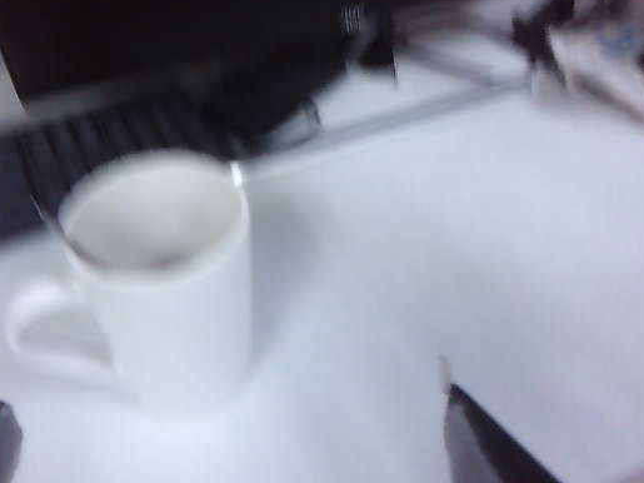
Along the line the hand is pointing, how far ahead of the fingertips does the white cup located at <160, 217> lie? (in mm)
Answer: approximately 195 mm
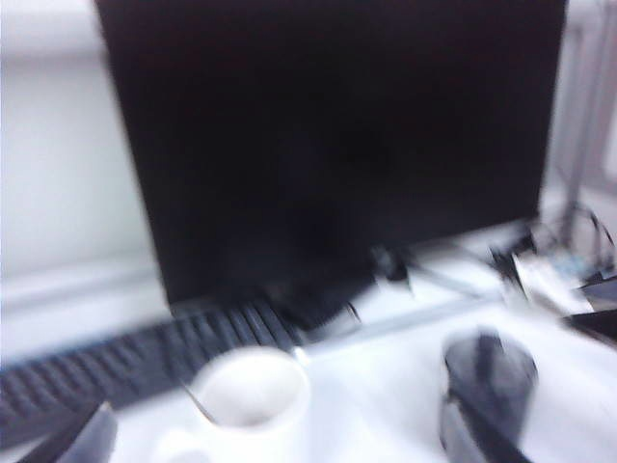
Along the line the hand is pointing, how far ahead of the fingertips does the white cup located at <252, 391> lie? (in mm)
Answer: approximately 197 mm
